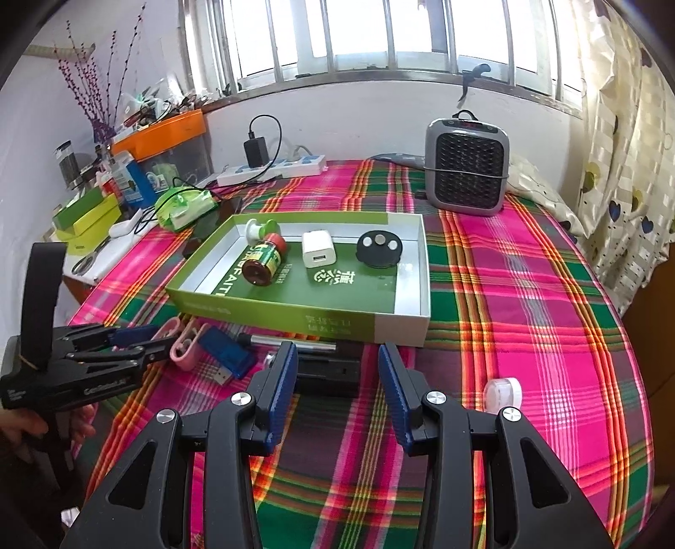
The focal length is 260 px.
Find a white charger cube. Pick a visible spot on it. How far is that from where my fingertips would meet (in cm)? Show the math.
Where the fingertips would meet: pixel (337, 355), depth ≈ 12.9 cm
White charger cube: pixel (317, 243), depth ≈ 26.7 cm
Forward = object depth - fingertip depth = 26.7 - 12.9 = 13.8 cm
Right of the fingertips ≈ -2.0 cm
Down from the fingertips ≈ -7.8 cm
Distance = √(forward² + right² + down²) = √(13.8² + (-2.0)² + (-7.8)²) = 16.0 cm
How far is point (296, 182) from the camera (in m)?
0.485
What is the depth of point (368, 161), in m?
0.546
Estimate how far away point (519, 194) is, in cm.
37.2
